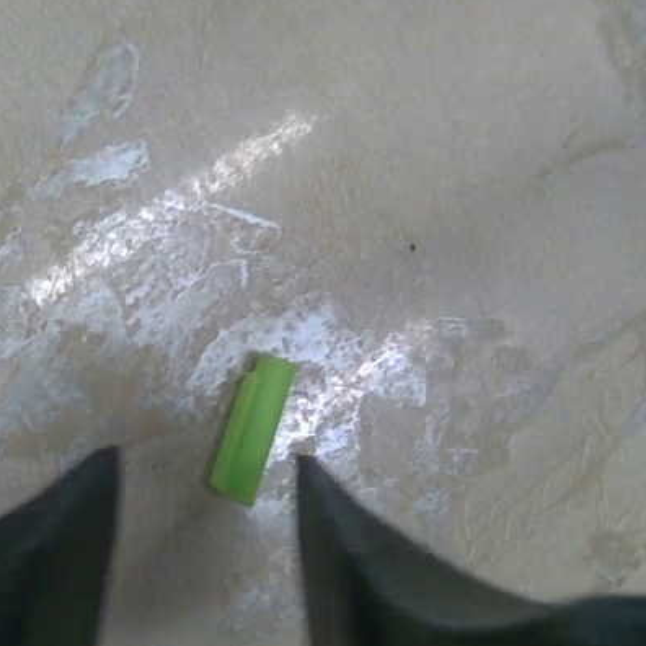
**Question:** Roughly how long would you say the object seen at [250, 428] is?
**Answer:** 4.1 cm.

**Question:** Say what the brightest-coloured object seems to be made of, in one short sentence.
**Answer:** It could be plastic or a piece of plant stem, but it's hard to be sure.

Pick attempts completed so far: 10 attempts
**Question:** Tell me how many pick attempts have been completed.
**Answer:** 10 attempts

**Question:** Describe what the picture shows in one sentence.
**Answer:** A small green strip-shaped piece lies on a worn, beige surface with shiny whitish patches, with two dark, blurry gripper fingers at the bottom edge.

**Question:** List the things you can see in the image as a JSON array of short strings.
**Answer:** ["green strip-shaped object", "worn beige surface with whitish patches", "dark gripper fingers"]

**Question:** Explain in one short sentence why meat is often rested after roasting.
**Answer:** Resting lets the juices settle back through the meat, so less is lost when it's cut.

**Question:** Quick check: width of the object seen at [250, 428]?
**Answer:** 1.4 cm.

